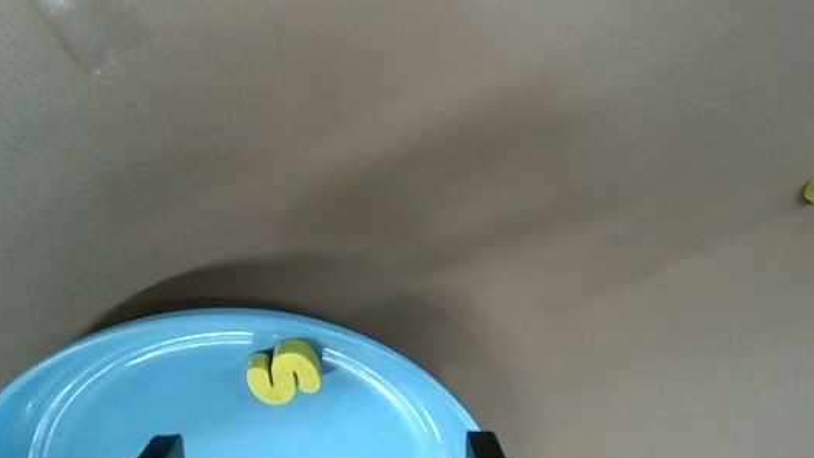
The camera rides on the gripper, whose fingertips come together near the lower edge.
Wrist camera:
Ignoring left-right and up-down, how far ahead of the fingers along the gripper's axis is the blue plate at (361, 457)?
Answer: 6.2 centimeters.
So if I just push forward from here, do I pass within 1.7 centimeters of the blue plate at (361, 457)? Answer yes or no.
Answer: No.
